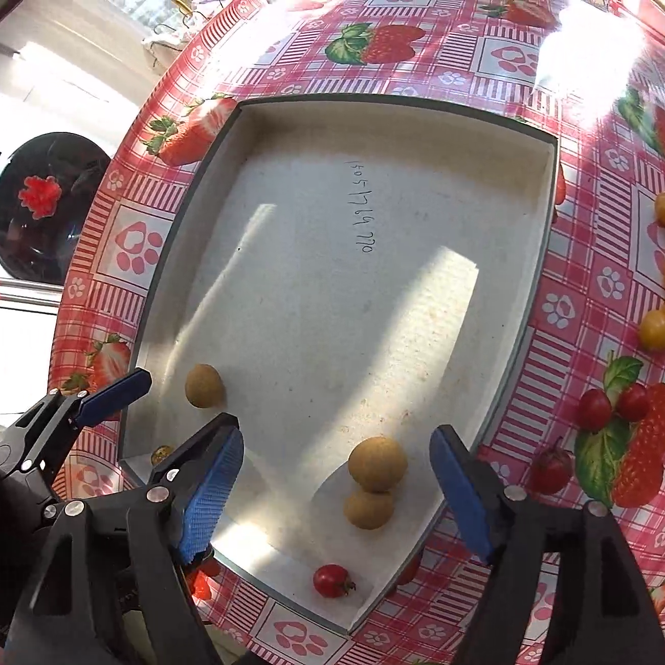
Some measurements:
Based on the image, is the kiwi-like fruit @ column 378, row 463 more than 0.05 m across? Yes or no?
No.

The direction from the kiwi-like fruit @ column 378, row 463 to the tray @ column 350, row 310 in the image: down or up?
Up.

